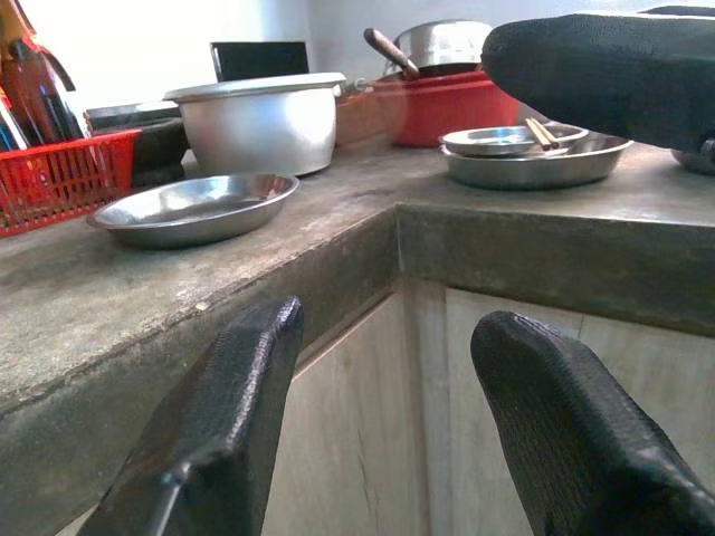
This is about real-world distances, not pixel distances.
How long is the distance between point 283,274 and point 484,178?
23.5 cm

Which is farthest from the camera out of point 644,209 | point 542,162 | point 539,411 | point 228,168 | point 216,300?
point 228,168

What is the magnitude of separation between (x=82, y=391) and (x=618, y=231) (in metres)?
0.356

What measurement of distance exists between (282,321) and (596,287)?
0.339 m

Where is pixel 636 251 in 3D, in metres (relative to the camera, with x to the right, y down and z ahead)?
(0.202, -0.013, 0.331)

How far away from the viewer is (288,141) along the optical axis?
1.884 ft

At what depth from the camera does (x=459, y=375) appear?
515 millimetres

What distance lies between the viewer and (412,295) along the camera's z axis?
48.3 centimetres

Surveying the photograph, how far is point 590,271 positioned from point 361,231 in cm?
18.9

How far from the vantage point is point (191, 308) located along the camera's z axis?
0.273 metres

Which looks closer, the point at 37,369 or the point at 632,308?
the point at 37,369

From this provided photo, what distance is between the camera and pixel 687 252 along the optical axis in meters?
0.312

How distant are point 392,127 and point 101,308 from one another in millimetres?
598

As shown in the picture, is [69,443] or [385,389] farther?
[385,389]

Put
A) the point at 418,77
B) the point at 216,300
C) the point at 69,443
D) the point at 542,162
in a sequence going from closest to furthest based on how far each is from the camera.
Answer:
the point at 69,443 → the point at 216,300 → the point at 542,162 → the point at 418,77

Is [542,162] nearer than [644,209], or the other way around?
[644,209]

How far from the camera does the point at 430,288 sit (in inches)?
18.40

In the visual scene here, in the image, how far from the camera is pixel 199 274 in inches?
12.75

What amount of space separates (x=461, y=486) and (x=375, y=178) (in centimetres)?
41.2

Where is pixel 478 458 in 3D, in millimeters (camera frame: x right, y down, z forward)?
(143, 230, 552)

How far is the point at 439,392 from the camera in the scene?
54.1 cm

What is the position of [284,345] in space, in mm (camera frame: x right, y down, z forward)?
(-14, 14, 84)

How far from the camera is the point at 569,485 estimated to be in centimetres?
6.4
